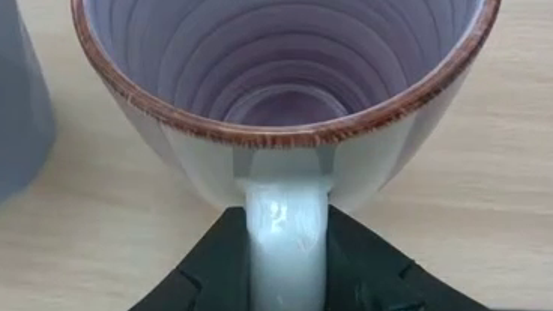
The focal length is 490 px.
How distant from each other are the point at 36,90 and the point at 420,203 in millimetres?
150

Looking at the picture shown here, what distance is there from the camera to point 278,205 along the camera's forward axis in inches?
3.77

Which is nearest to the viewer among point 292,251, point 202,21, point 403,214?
point 292,251

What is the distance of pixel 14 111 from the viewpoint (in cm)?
15.6

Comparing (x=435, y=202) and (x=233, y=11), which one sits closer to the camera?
(x=233, y=11)

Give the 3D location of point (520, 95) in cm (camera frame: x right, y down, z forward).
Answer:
(10.4, -2.6, 22.0)

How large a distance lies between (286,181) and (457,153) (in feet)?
0.420

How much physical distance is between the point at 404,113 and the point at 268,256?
36mm

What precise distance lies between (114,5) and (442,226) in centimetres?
14.1

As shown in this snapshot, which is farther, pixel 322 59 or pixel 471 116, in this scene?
pixel 471 116

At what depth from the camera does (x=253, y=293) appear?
0.094m

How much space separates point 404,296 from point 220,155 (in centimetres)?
4.1

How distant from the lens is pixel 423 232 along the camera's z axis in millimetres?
187

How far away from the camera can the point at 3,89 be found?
145 millimetres

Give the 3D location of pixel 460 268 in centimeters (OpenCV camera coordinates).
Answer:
(6.5, 4.0, 18.2)

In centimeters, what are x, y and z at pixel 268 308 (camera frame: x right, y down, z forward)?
(-0.2, 2.9, 9.3)

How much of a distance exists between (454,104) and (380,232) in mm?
69

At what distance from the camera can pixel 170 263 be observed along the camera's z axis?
17.3 cm

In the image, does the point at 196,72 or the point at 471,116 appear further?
the point at 471,116

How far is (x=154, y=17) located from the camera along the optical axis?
0.407 feet

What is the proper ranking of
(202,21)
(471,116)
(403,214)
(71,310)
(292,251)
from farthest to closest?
(471,116) → (403,214) → (71,310) → (202,21) → (292,251)

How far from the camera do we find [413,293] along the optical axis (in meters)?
0.069

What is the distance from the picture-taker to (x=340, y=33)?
15.5cm
